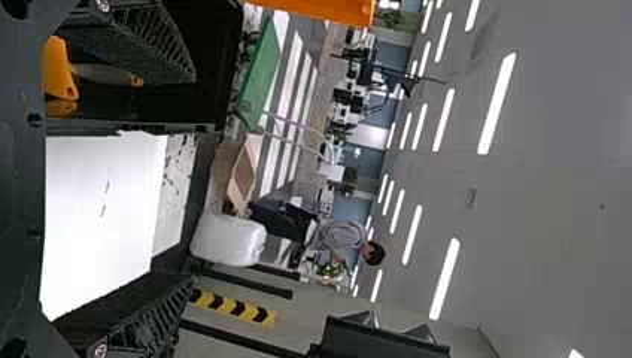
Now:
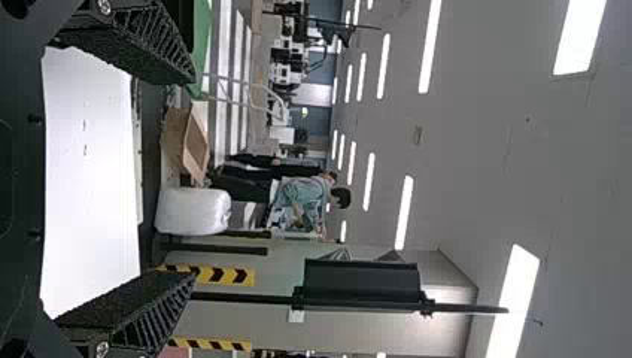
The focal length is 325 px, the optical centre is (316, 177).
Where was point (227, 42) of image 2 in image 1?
[292, 81]
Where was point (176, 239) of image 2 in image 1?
[207, 265]
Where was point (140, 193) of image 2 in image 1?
[182, 214]
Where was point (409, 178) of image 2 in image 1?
[455, 240]
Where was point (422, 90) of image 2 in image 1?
[482, 151]
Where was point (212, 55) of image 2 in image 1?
[275, 94]
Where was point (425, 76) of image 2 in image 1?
[486, 139]
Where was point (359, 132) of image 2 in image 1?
[410, 180]
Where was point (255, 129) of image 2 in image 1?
[306, 164]
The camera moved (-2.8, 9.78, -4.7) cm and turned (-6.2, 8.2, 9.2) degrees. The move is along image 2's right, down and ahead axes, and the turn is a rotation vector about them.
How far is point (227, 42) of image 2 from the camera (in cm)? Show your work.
Same point in image 1: (292, 81)
Lens distortion: small
With the camera's turn undone = (292, 81) rotated by (6.2, -8.2, -9.2) degrees = (224, 48)
Parallax in y = 48 - 42 = 6 px, too small to triangulate
Depth ≈ 439.6 cm
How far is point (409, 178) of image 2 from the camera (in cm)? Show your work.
Same point in image 1: (455, 240)
Lens distortion: small
With the camera's turn undone = (455, 240) rotated by (6.2, -8.2, -9.2) degrees = (407, 184)
Parallax in y = 184 - 178 = 6 px, too small to triangulate
Depth ≈ 461.6 cm
